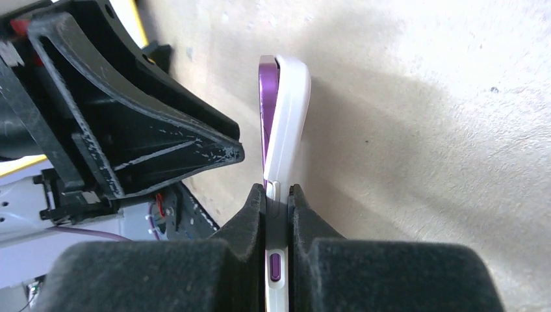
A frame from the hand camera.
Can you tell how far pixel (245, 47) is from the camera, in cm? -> 24.2 cm
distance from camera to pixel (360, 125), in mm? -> 169 mm
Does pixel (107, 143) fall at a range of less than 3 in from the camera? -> no
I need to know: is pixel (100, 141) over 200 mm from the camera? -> no
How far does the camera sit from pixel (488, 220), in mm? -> 126 mm
